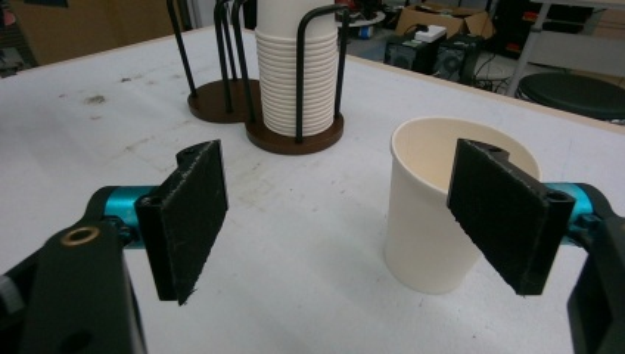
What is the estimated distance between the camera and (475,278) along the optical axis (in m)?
0.21

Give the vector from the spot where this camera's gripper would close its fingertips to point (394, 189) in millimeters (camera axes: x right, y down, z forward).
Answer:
(36, 1, 64)

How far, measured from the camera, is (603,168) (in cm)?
30.2

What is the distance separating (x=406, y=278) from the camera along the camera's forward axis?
0.660 feet

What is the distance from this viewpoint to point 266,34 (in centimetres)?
27.4

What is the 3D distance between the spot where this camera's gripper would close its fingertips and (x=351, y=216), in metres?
0.14

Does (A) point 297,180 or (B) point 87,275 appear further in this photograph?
(A) point 297,180

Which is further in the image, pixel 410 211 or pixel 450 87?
pixel 450 87

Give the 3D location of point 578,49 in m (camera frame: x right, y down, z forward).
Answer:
(1.312, -0.627, 1.568)

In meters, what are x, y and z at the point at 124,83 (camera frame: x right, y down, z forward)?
(-0.268, -0.133, 0.455)

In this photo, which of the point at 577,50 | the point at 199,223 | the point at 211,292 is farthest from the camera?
the point at 577,50

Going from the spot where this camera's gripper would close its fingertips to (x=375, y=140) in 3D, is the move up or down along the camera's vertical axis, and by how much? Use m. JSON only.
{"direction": "up", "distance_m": 0.044}

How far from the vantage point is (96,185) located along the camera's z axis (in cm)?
28.0

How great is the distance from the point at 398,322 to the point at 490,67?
8.721ft

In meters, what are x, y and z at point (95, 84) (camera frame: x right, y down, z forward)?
(-0.308, -0.130, 0.452)

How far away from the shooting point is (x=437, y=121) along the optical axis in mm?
194

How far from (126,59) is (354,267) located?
531 millimetres

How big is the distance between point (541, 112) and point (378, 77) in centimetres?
21.4

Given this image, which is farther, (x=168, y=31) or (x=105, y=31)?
(x=168, y=31)

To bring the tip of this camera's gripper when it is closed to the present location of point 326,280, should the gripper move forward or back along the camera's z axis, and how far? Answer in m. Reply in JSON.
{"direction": "forward", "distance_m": 0.095}

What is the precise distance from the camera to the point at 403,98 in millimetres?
423

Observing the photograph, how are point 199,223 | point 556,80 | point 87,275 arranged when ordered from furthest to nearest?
point 556,80 → point 199,223 → point 87,275

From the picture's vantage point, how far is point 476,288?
0.20 metres

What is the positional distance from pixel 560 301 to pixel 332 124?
23.7cm

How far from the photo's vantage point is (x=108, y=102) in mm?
408

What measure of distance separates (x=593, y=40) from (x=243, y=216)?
2021 mm

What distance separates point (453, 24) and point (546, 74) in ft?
4.72
